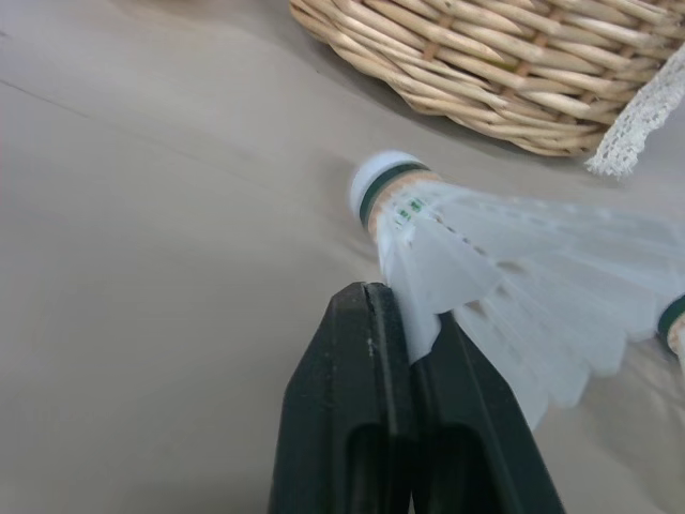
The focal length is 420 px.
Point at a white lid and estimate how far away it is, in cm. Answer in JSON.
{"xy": [377, 165], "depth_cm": 12.7}
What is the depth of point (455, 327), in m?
0.070
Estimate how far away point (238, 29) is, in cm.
21.7
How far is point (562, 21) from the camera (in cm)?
15.6
